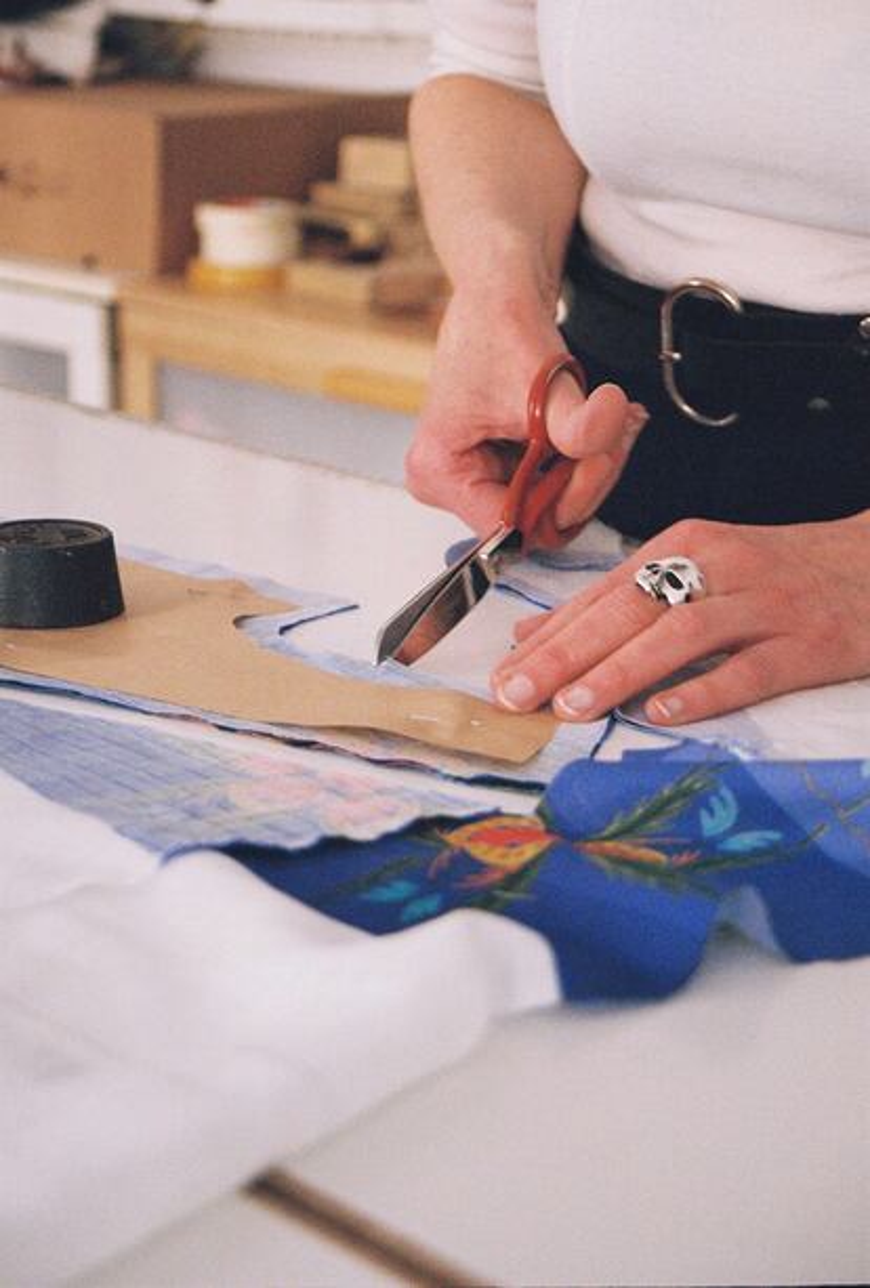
What's the range from the camera to the silver belt buckle near (677, 356) (metres)?
Answer:
approx. 1.52 m
how far away is the white container near (246, 232) from the camera in this shot
I need it in metres.
Answer:
approx. 2.79 m
For this image, determine the depth of the scissors near (499, 543). I need it in metres.
Answer:
approx. 1.46 m
